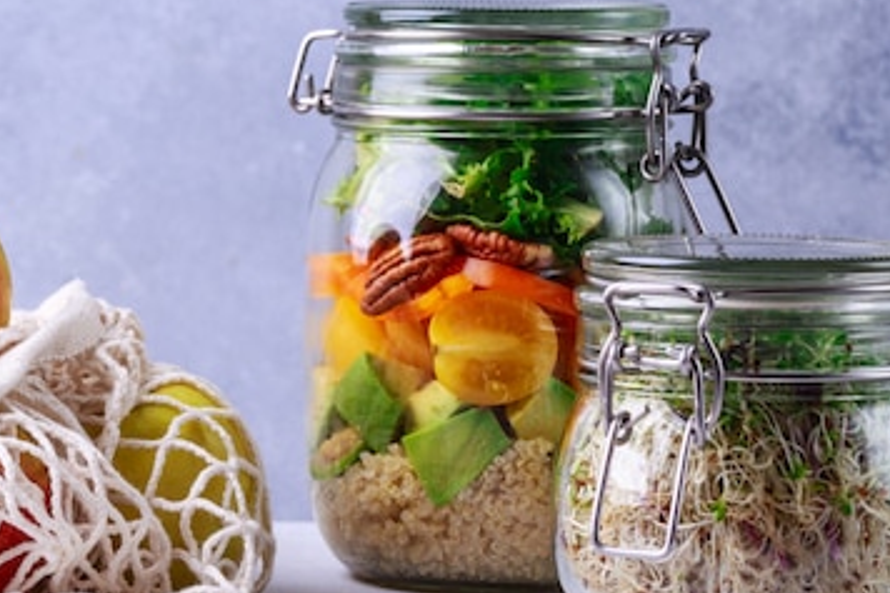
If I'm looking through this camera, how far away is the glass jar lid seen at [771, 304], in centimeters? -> Somewhere near 95.0 cm.
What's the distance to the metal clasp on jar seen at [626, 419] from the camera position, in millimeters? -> Depth: 963 mm.
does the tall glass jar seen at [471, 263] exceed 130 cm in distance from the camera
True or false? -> False.
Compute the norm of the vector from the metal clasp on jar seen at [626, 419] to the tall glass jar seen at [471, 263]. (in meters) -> Estimated: 0.081 m.
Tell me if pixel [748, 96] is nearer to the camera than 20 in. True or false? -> False.
